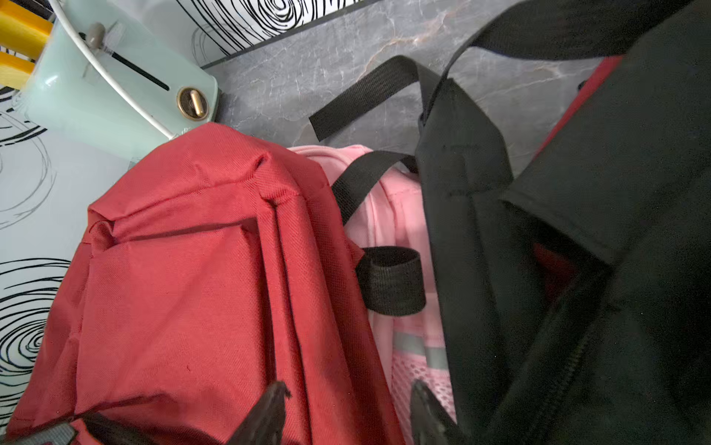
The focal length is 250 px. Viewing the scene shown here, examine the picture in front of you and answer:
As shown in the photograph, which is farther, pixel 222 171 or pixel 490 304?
pixel 222 171

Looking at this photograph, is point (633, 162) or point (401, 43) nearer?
point (633, 162)

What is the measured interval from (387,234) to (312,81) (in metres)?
0.23

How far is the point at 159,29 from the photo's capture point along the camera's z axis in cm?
45.0

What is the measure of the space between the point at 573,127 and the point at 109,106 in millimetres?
410

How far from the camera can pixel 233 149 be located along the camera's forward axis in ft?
0.51

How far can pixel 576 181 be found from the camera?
0.09 meters

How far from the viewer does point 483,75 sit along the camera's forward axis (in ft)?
0.63

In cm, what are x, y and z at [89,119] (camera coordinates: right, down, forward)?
(-30.0, -11.2, 28.7)

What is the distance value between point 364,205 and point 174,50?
0.36 meters

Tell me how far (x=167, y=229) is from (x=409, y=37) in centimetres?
27.3

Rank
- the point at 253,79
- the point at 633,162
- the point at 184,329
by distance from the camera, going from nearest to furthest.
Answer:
the point at 633,162, the point at 184,329, the point at 253,79

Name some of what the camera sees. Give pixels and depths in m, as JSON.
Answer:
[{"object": "pink backpack", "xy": [404, 215], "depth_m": 0.155}, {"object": "black backpack", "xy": [616, 231], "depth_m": 0.079}]

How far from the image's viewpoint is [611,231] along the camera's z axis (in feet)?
0.26

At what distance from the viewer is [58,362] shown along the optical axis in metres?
0.23

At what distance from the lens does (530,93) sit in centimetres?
17.3

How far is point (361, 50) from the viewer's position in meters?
0.27

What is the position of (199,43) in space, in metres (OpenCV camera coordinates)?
(-0.276, -0.308, 0.457)
